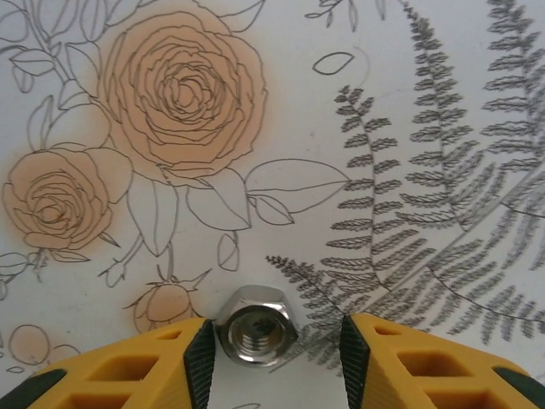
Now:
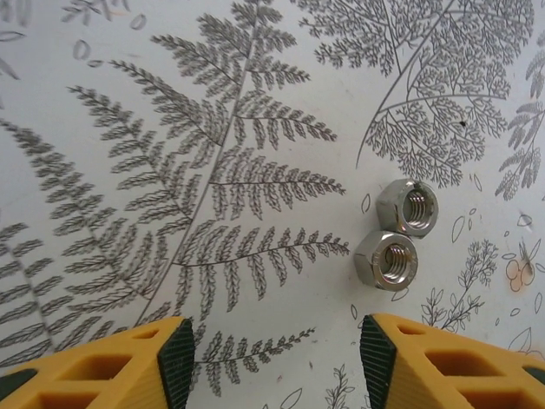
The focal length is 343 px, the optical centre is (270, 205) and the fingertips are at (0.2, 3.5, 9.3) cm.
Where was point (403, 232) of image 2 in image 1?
out of view
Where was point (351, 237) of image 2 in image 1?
out of view
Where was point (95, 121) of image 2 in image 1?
[491, 25]
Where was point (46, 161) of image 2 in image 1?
[429, 59]
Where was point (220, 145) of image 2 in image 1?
out of view
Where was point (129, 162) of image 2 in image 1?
[505, 81]
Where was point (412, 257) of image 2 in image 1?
out of view
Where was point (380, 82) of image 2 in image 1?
out of view
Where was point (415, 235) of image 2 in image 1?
out of view
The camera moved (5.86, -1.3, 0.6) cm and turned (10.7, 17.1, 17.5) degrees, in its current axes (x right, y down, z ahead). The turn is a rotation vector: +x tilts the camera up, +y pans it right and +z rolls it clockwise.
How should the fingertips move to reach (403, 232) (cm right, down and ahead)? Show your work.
Same point in image 1: out of view, so can't triangulate
Depth: about 11.2 cm
Right of the camera = (x - centre x) * depth / focal length = (403 - 270) * 11.2 / 343 = 4.3 cm
Down from the camera = (y - centre y) * depth / focal length = (232 - 205) * 11.2 / 343 = 0.9 cm
From the fingertips = (right, down, depth) - fingertips = (4.3, 0.9, 11.2) - (0.2, 3.5, 9.3) = (4.1, -2.6, 1.9) cm
Would the fingertips close on that exact spot? no
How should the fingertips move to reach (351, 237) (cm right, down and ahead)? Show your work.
Same point in image 1: out of view, so can't triangulate
Depth: about 11.5 cm
Right of the camera = (x - centre x) * depth / focal length = (351 - 270) * 11.5 / 343 = 2.7 cm
Down from the camera = (y - centre y) * depth / focal length = (237 - 205) * 11.5 / 343 = 1.1 cm
From the fingertips = (right, down, depth) - fingertips = (2.7, 1.1, 11.5) - (0.2, 3.5, 9.3) = (2.5, -2.4, 2.2) cm
Would the fingertips close on that exact spot? no
